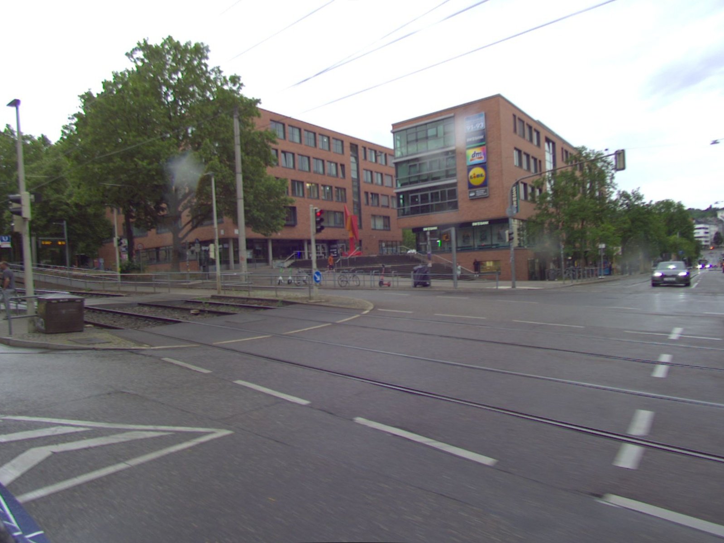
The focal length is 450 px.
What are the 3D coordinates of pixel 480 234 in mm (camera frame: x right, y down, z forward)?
(12134, -3677, 46552)

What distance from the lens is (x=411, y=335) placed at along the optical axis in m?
8.68

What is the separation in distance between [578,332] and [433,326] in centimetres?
279

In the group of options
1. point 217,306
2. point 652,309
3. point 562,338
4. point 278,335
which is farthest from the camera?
point 217,306

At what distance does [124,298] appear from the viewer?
20.4 metres

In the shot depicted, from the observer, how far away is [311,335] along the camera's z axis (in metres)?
9.20

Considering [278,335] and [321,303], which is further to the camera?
[321,303]

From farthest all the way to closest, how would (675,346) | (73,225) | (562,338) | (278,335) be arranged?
(73,225) → (278,335) → (562,338) → (675,346)

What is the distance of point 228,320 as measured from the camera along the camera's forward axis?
1184cm

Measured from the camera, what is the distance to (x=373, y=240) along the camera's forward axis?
222 ft

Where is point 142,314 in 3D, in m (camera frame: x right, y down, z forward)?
(-7.11, 1.35, 14.52)

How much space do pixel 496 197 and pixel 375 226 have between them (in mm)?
28854

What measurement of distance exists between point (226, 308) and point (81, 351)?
794cm

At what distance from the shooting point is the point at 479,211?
4396 centimetres

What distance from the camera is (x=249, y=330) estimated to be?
10.2 m

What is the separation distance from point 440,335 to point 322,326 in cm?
291

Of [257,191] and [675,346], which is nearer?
[675,346]

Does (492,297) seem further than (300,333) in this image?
Yes

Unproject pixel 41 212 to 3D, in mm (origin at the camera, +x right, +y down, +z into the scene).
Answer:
(-33487, -5993, 46695)

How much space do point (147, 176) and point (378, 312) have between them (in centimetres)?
2215

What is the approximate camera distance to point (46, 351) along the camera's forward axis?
8.10m

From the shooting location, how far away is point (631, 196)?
224ft

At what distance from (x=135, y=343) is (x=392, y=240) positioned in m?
64.1
